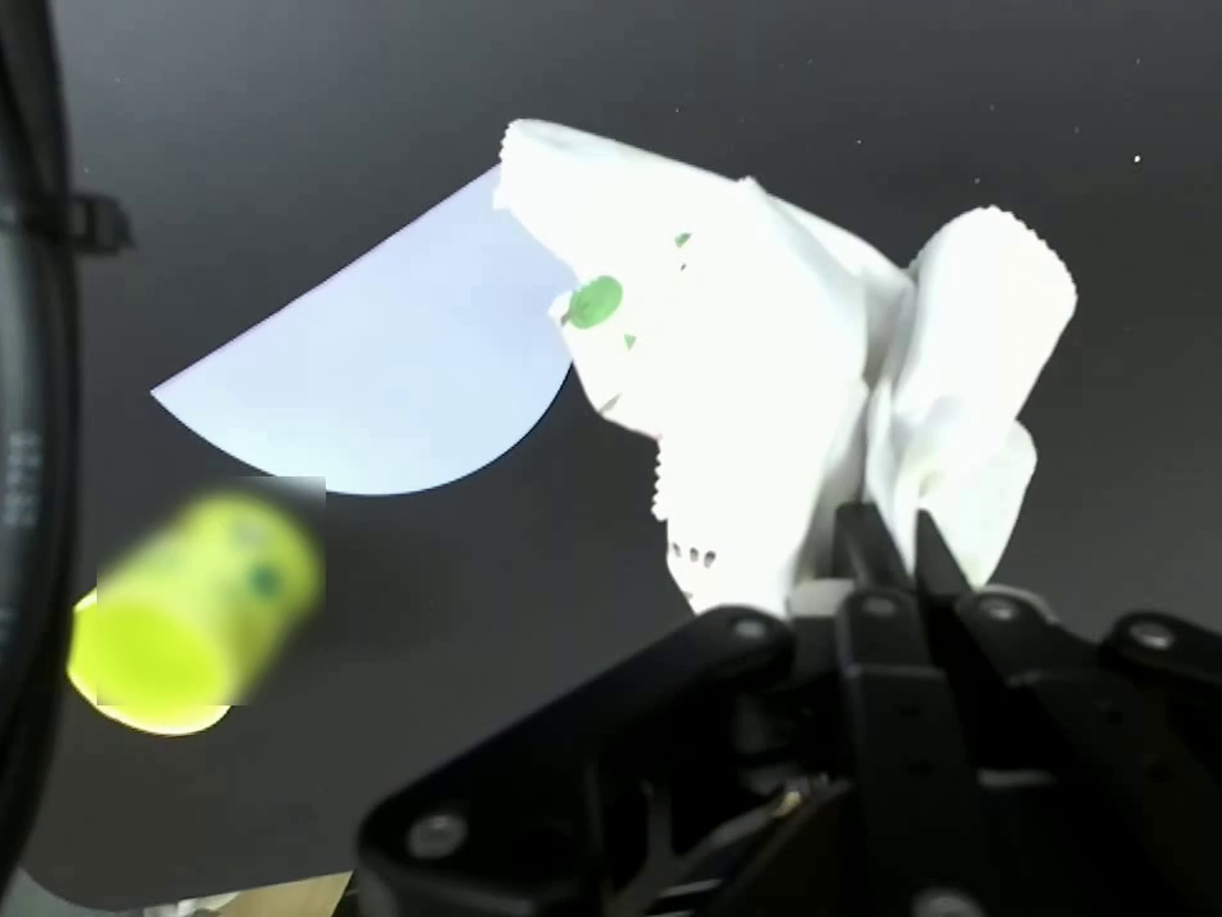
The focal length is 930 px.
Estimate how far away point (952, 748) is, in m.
0.092
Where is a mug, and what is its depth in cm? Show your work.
Position in the image: (192, 609)
Opposite edges: (126, 554), (265, 673)
Span in pixels = √((265 − 126)² + (673 − 554)²) = 183 px
Physical span ≈ 9.1 cm
Depth = focal length × physical span / span in pixels = 930 × 9.1 / 183 = 46.2 cm
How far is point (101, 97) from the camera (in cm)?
43.0
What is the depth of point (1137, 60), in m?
0.395
